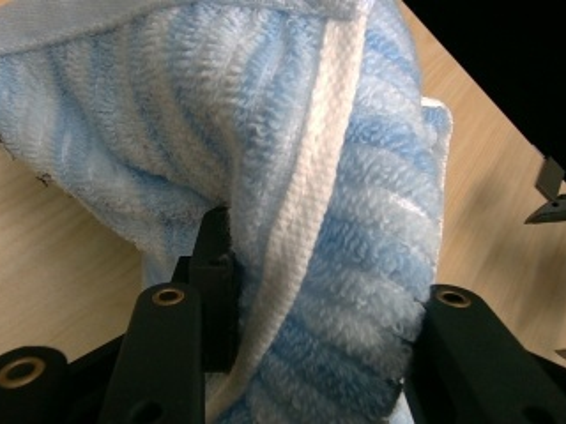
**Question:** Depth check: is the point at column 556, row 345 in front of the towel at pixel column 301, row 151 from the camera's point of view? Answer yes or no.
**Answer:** no

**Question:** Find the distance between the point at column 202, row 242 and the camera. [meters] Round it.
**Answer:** approximately 0.08m

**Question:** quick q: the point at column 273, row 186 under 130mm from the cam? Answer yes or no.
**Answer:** yes

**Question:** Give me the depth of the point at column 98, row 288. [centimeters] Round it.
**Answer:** approximately 16cm

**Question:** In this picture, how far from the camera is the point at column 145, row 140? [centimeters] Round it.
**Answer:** approximately 9cm

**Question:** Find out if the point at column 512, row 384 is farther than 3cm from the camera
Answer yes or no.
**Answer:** yes

